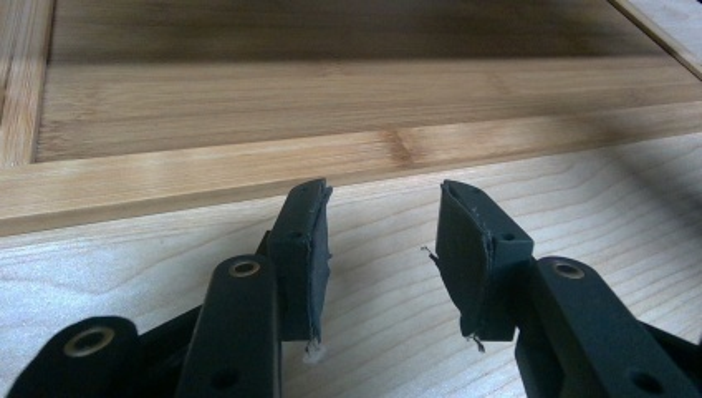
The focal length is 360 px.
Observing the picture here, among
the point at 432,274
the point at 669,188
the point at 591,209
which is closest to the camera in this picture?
the point at 432,274

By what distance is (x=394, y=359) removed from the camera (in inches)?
4.63

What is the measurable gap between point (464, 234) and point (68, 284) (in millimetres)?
116

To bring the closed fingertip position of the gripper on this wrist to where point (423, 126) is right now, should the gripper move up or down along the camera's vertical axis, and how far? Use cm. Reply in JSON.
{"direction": "up", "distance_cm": 4.1}

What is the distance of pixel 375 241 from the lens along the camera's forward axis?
0.140 meters

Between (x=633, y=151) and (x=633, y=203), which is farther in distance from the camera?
(x=633, y=151)

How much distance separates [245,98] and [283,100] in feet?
0.056

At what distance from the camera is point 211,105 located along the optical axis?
0.510 feet

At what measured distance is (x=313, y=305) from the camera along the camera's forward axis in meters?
0.080

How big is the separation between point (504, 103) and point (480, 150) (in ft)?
0.180

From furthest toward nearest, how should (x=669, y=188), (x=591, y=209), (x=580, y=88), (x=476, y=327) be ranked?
(x=580, y=88) > (x=669, y=188) > (x=591, y=209) > (x=476, y=327)

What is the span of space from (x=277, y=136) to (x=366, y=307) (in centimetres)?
8.0

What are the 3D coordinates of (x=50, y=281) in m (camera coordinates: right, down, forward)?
(-0.091, 0.025, 0.107)

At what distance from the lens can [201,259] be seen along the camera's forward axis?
121 millimetres

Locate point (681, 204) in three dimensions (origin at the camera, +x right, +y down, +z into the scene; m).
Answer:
(0.182, 0.003, 0.197)

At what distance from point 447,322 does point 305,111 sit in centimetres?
10.8

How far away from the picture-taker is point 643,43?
0.983 ft

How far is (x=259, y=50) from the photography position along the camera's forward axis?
18.3 cm

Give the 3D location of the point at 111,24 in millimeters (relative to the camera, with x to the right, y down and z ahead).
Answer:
(-114, -83, 169)

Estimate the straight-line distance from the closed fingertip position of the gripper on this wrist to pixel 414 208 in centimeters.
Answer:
4.4

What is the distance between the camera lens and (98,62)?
0.154 meters

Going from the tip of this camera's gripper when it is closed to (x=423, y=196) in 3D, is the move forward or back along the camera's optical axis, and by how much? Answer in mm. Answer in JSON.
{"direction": "forward", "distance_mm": 45}

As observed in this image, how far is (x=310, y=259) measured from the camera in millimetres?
76

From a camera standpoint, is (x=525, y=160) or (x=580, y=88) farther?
(x=580, y=88)

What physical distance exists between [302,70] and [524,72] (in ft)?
0.479

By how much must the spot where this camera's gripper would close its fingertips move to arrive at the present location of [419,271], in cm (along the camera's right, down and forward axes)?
(1.7, 2.0, 2.4)

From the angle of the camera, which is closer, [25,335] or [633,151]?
[25,335]
